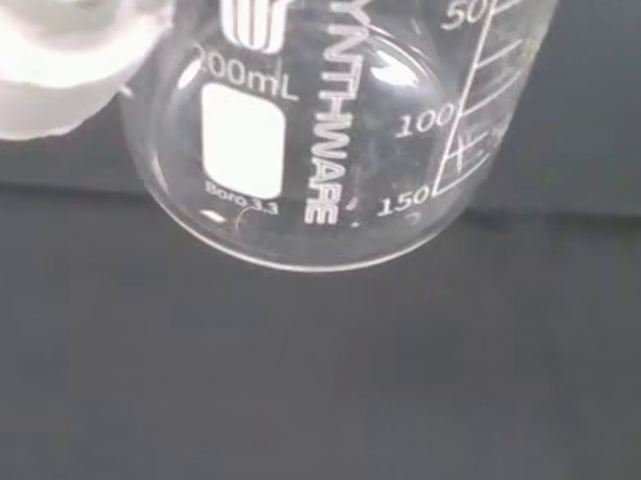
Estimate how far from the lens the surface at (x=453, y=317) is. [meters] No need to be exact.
About 0.36 m

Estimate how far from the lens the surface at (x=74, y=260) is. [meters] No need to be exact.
About 0.35 m

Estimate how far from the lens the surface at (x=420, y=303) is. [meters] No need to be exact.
About 0.36 m

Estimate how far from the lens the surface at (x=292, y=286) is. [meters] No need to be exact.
About 0.36 m

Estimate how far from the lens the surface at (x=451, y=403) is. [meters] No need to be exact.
About 0.32 m

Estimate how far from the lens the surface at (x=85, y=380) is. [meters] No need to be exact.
About 0.31 m

